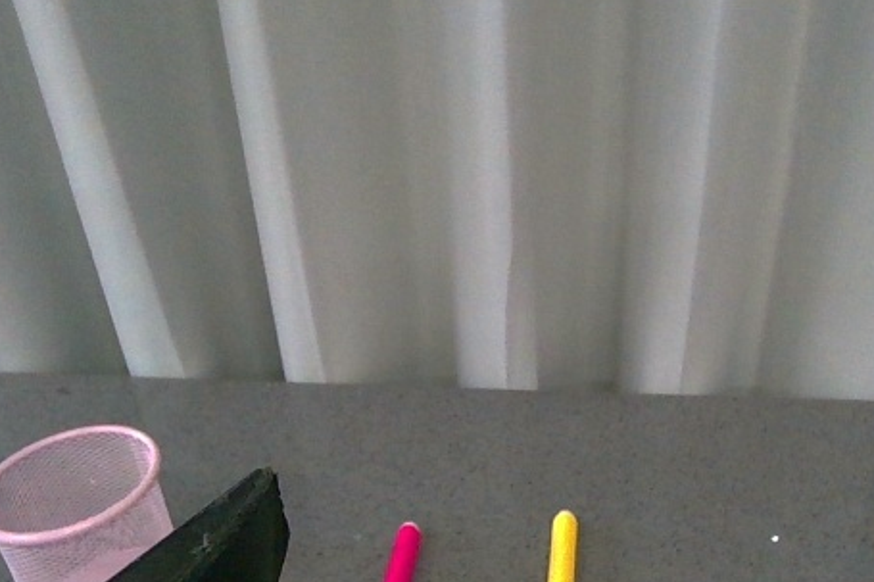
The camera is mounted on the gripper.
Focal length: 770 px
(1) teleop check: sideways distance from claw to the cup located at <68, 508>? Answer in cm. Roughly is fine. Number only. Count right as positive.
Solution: -25
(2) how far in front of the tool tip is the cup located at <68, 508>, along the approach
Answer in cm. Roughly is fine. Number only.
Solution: 23
